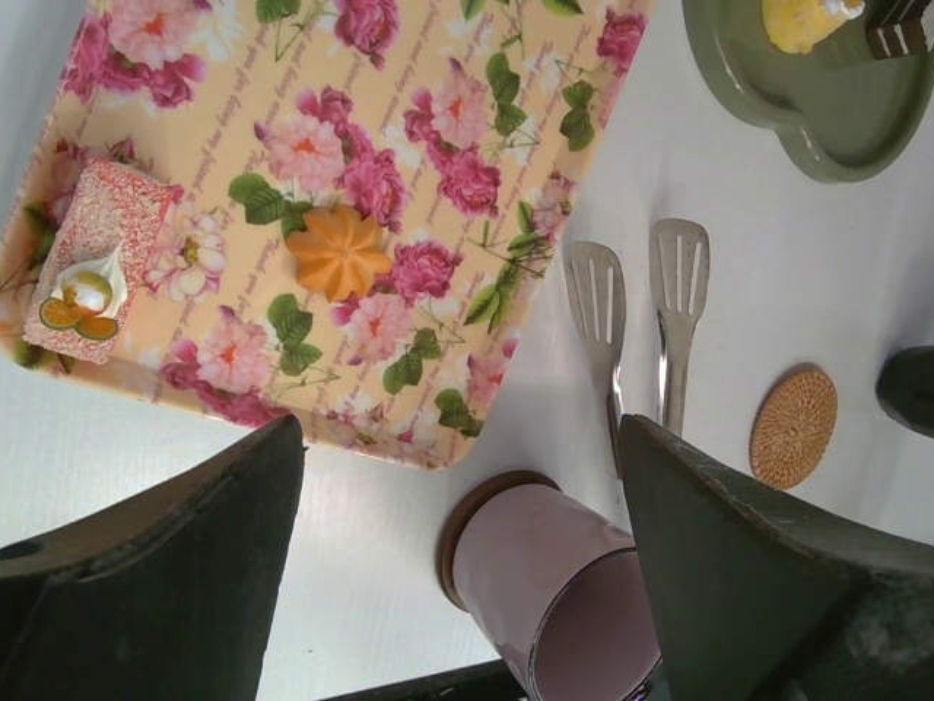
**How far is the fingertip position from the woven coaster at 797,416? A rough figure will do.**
roughly 416 mm

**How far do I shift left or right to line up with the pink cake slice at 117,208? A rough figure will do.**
left 113 mm

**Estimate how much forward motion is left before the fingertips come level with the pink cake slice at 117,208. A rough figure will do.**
roughly 85 mm

